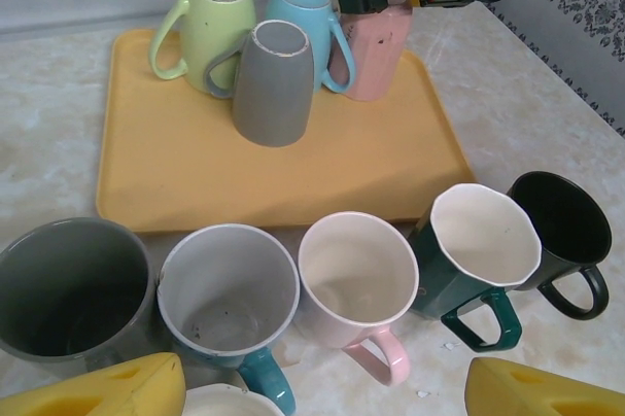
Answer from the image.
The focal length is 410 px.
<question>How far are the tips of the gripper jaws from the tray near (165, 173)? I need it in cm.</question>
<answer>That's about 33.6 cm.</answer>
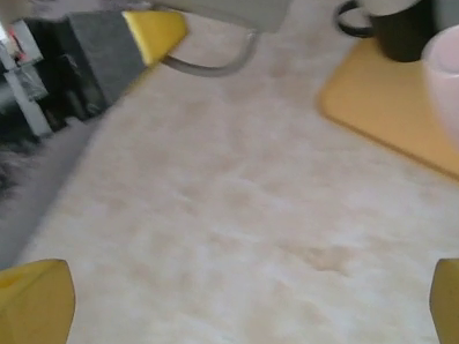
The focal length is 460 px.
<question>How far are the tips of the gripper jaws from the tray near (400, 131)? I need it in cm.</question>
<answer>That's about 39.0 cm.</answer>
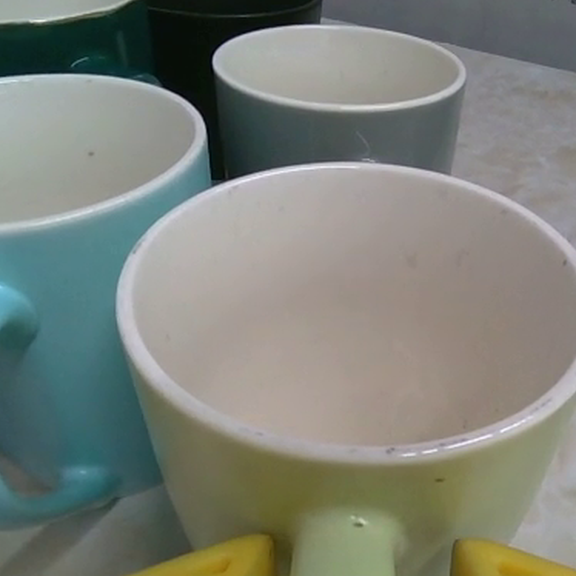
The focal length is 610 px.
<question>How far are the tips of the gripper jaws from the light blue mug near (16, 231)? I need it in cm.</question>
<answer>That's about 8.5 cm.</answer>
